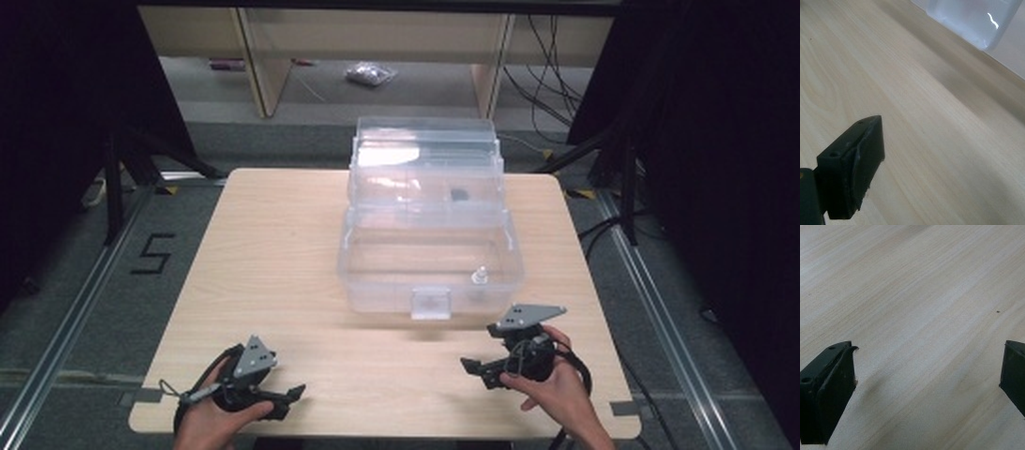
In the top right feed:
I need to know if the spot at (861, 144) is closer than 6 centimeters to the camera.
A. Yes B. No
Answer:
B
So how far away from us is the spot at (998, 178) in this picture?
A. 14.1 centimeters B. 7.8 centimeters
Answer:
A
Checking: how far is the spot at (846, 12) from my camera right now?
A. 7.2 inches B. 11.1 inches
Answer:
B
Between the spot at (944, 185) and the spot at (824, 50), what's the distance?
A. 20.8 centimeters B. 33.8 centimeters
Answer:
A
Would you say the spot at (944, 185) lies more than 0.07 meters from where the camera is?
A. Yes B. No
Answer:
A
